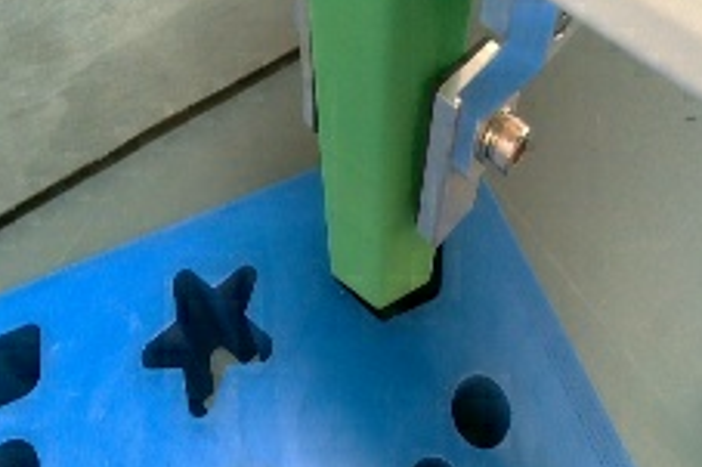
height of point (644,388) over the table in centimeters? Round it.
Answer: Relative to the table, the height of point (644,388) is 0 cm.
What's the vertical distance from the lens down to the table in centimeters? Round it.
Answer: The camera is 20 cm above the table.
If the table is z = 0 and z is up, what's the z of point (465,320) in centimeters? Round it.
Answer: Relative to the table, the height of point (465,320) is 5 cm.
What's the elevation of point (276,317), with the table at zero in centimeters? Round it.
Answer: Point (276,317) is 5 cm above the table.
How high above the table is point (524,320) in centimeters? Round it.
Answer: Point (524,320) is 5 cm above the table.
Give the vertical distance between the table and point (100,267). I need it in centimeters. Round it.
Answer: Point (100,267) is 5 cm above the table.
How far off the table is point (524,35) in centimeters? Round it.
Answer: Relative to the table, the height of point (524,35) is 14 cm.
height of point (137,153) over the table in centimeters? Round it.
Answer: Measured up from the table, point (137,153) is at 0 cm.
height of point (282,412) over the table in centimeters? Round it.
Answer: Point (282,412) is 5 cm above the table.
